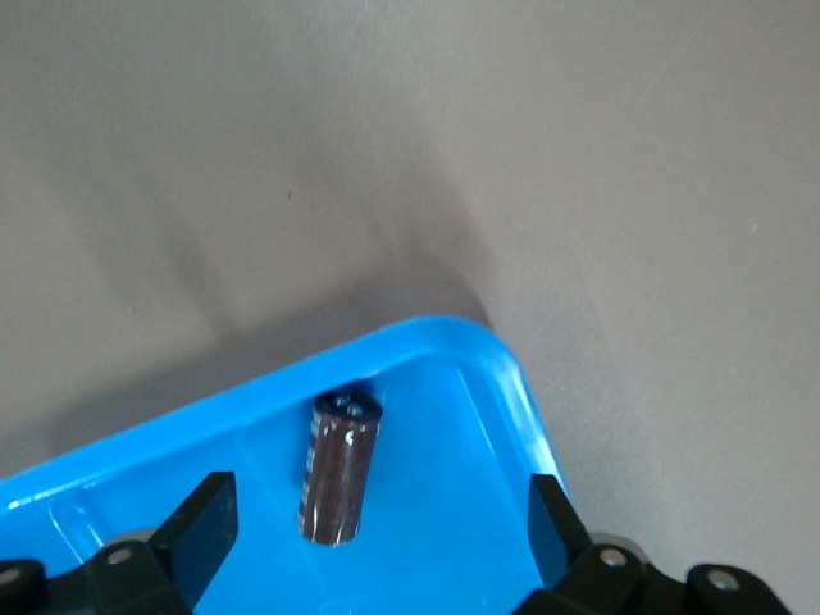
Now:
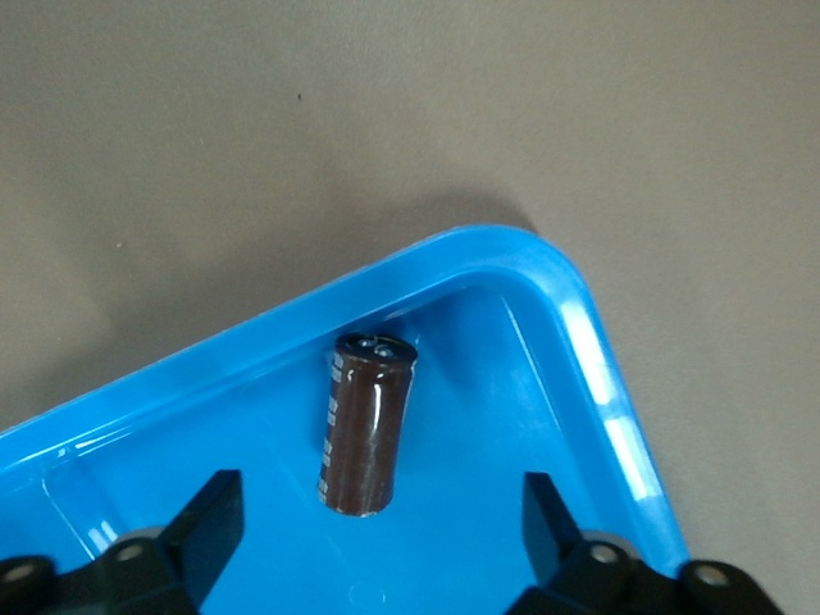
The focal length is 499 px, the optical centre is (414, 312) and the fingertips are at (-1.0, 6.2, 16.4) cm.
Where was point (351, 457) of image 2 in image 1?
[325, 497]
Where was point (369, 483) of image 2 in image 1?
[340, 519]
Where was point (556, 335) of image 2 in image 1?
[497, 406]
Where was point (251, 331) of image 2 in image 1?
[244, 393]
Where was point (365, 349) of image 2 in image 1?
[340, 408]
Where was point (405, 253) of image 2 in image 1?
[375, 334]
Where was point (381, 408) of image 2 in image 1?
[352, 457]
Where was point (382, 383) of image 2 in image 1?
[353, 438]
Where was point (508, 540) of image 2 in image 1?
[460, 561]
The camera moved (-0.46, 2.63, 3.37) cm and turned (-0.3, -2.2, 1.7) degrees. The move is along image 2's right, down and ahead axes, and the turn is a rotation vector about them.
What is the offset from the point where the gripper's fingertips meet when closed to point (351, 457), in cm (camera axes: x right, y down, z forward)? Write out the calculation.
In image 1: (325, 497)
Lens distortion: small
Corrected for the turn = (325, 497) rotated by (0.3, 2.2, -1.7) degrees = (350, 495)
Shift in y = 495 − 457 = 38 px
Pixels from centre = 495 − 312 = 183 px
Depth = (focal length × move down − pixels from centre × move ahead) / shift = (499 × 2.63 − 183 × 3.37) / 38 = (1312.37 − 616.71) / 38 = 695.66 / 38 = 18.3 cm
Right of the camera = (x − centre x) × depth / focal length = (351 − 414) × 18.3 / 499 = -2.3 cm
Down from the camera = (y − centre y) × depth / focal length = (457 − 312) × 18.3 / 499 = 5.3 cm
From the fingertips = (right, down, depth) − fingertips = (-2.3, 5.3, 18.3) − (-1.0, 6.2, 16.4) = (-1.3, -0.9, 1.9) cm
Between the fingers? no
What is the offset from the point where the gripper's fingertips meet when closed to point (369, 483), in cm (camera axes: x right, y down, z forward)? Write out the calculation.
In image 1: (340, 519)
Lens distortion: small
Corrected for the turn = (340, 519) rotated by (0.3, 2.2, -1.7) degrees = (366, 517)
Shift in y = 517 − 483 = 34 px
Pixels from centre = 517 − 312 = 205 px
Depth = (focal length × move down − pixels from centre × move ahead) / shift = (499 × 2.63 − 205 × 3.37) / 34 = (1312.37 − 690.85) / 34 = 621.52 / 34 = 18.3 cm
Right of the camera = (x − centre x) × depth / focal length = (369 − 414) × 18.3 / 499 = -1.7 cm
Down from the camera = (y − centre y) × depth / focal length = (483 − 312) × 18.3 / 499 = 6.3 cm
From the fingertips = (right, down, depth) − fingertips = (-1.7, 6.3, 18.3) − (-1.0, 6.2, 16.4) = (-0.7, 0.1, 1.9) cm
Between the fingers? no
